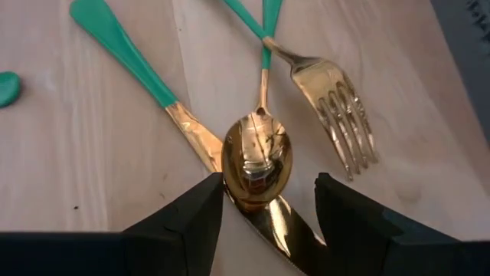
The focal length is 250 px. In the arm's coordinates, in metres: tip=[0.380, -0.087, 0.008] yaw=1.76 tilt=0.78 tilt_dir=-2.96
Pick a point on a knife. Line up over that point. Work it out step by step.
Knife: at (153, 84)
Spot straight below the gripper: (270, 181)
Error right in the picture ≈ -0.063 m
Error up in the picture ≈ 0.057 m
Picture right, in the arm's axes = (cos(yaw), sin(yaw)) = (cos(1.76), sin(1.76)) = (-0.188, 0.982)
Picture up, in the arm's axes = (-sin(yaw), cos(yaw)) = (-0.982, -0.188)
Move = error right * picture right + error up * picture up = -0.063 * (-0.188, 0.982) + 0.057 * (-0.982, -0.188) = (-0.044, -0.073) m
New position = tip + move = (0.380, -0.087) + (-0.044, -0.073) = (0.336, -0.160) m
Distance to move = sqrt((-0.044)^2 + (-0.073)^2) = 0.085 m
Lined up to begin with (within 0.02 m)? 0.085 >= 0.02, so no
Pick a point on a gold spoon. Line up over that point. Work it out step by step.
Gold spoon: at (256, 156)
Spot straight below the gripper: (270, 181)
Error right in the picture ≈ -0.006 m
Error up in the picture ≈ 0.009 m
Picture right, in the arm's axes = (cos(yaw), sin(yaw)) = (cos(1.76), sin(1.76)) = (-0.188, 0.982)
Picture up, in the arm's axes = (-sin(yaw), cos(yaw)) = (-0.982, -0.188)
Move = error right * picture right + error up * picture up = -0.006 * (-0.188, 0.982) + 0.009 * (-0.982, -0.188) = (-0.008, -0.008) m
New position = tip + move = (0.380, -0.087) + (-0.008, -0.008) = (0.372, -0.095) m
Distance to move = sqrt((-0.008)^2 + (-0.008)^2) = 0.011 m
Lined up to begin with (within 0.02 m)? 0.011 < 0.02, so yes
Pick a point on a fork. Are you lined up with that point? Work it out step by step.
Fork: at (332, 103)
Spot straight below the gripper: (270, 181)
Error right in the picture ≈ 0.032 m
Error up in the picture ≈ 0.038 m
Picture right, in the arm's axes = (cos(yaw), sin(yaw)) = (cos(1.76), sin(1.76)) = (-0.188, 0.982)
Picture up, in the arm's axes = (-sin(yaw), cos(yaw)) = (-0.982, -0.188)
Move = error right * picture right + error up * picture up = 0.032 * (-0.188, 0.982) + 0.038 * (-0.982, -0.188) = (-0.043, 0.024) m
New position = tip + move = (0.380, -0.087) + (-0.043, 0.024) = (0.337, -0.063) m
Distance to move = sqrt((-0.043)^2 + 0.024^2) = 0.049 m
Lined up (within 0.02 m)? 0.049 >= 0.02, so no
